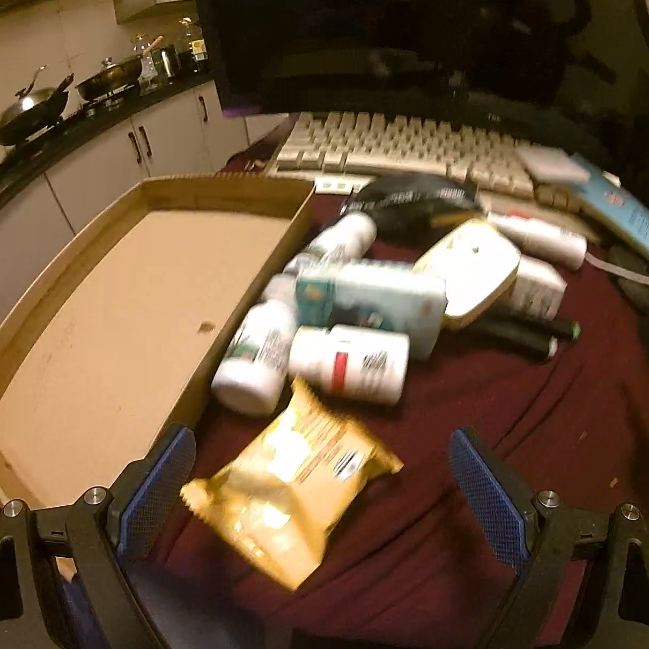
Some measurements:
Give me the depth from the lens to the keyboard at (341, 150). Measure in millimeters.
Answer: 315 mm
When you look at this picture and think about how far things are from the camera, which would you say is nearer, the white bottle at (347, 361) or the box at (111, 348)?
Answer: the white bottle
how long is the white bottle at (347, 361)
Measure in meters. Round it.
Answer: 0.06 m
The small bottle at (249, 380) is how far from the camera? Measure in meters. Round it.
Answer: 0.15 m
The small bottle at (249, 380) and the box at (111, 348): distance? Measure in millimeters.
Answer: 126 mm
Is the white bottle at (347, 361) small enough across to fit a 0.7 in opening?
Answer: nope
